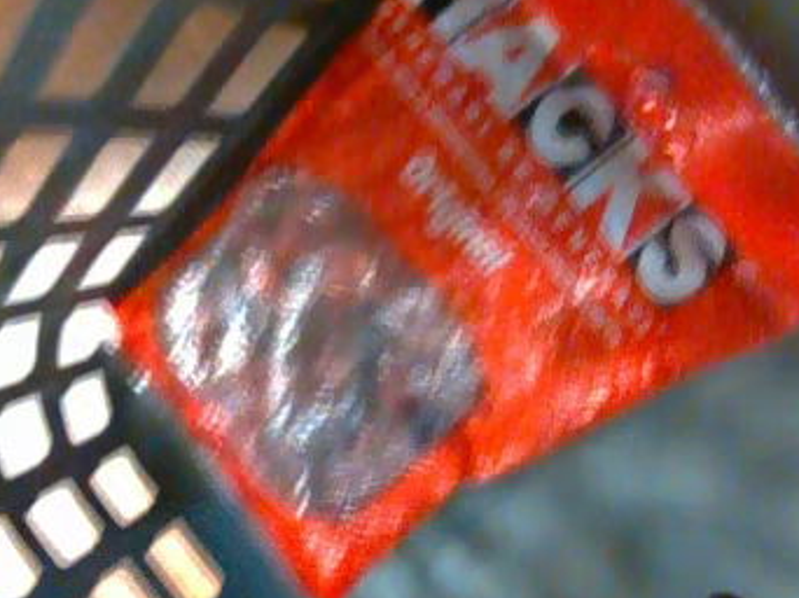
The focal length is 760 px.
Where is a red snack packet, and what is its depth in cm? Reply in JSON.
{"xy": [536, 218], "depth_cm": 16.4}
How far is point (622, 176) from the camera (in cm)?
15.7
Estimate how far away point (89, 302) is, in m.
0.22
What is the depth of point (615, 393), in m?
0.17
